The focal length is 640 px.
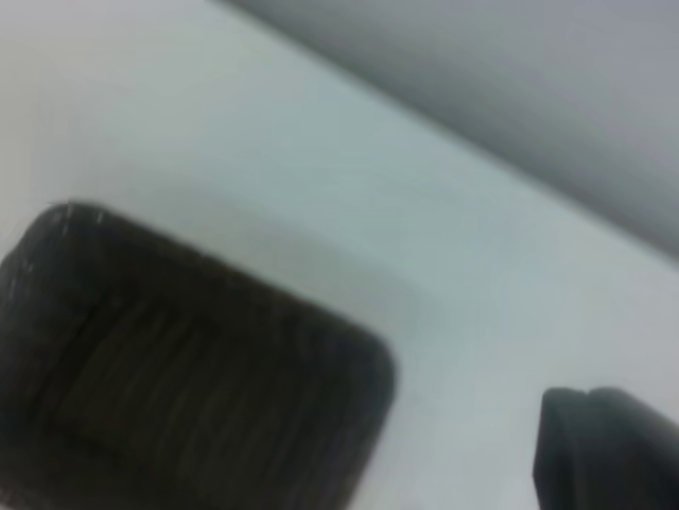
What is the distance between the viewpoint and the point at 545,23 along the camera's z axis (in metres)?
0.590

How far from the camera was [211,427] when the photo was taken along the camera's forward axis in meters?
0.535

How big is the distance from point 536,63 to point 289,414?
0.409 metres

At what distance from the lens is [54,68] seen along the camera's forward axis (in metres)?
0.710

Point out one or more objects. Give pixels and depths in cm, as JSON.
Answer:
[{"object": "black basket", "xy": [180, 373], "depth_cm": 55.1}]

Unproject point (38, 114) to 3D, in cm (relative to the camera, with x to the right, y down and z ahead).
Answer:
(-31.0, -15.4, 68.6)

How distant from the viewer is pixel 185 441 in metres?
0.529

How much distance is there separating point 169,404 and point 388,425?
193 mm

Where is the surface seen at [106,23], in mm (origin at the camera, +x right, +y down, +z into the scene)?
(-256, -267, 736)

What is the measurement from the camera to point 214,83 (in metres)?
0.711

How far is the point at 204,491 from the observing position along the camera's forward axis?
1.682ft

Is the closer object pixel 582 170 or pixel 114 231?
pixel 114 231

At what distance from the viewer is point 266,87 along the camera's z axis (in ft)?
2.338

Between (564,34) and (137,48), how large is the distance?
450mm

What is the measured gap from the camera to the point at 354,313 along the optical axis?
24.38 inches

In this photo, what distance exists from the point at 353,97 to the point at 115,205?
0.279 m
